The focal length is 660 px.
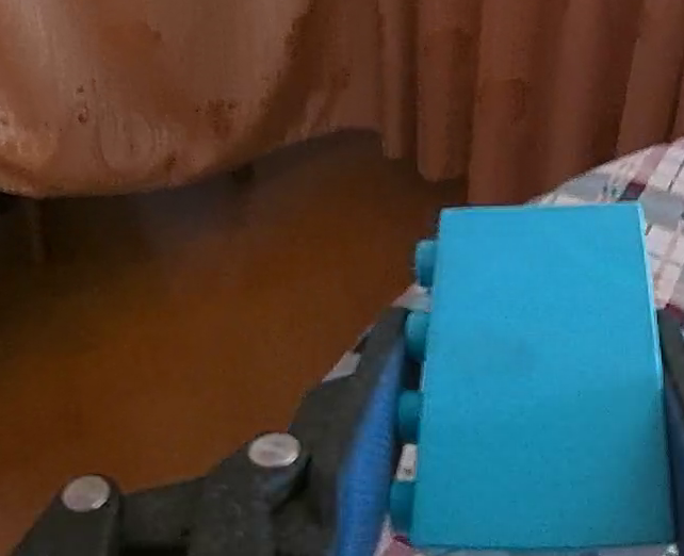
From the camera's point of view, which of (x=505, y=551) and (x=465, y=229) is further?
(x=465, y=229)

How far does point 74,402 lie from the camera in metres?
0.976

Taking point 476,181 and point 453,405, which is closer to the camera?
point 453,405

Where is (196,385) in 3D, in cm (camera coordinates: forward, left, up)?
(98.8, 22.9, -16.7)

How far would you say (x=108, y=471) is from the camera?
0.897m

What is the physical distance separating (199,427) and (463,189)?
64.0cm

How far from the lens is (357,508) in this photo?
0.279 feet

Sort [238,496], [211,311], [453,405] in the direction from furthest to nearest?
[211,311] → [453,405] → [238,496]

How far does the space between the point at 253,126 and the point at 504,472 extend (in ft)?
3.424

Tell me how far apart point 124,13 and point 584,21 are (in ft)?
2.009

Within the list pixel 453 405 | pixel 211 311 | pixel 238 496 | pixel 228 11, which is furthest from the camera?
pixel 211 311

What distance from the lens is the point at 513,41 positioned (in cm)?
78.2

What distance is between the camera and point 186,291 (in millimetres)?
1116

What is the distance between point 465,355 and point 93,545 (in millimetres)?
64

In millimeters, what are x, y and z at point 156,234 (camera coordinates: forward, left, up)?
(1216, 359, 70)

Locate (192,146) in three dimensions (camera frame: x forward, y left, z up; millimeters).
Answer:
(1018, 246, 199)

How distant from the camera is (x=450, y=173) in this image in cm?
108.6

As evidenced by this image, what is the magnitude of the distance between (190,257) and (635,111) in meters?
0.811

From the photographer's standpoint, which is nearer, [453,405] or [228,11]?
[453,405]

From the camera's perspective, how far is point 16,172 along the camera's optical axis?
825 millimetres

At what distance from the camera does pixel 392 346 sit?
10.9cm

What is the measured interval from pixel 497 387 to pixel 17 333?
115.3 cm

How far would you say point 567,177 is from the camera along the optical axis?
79.3 cm
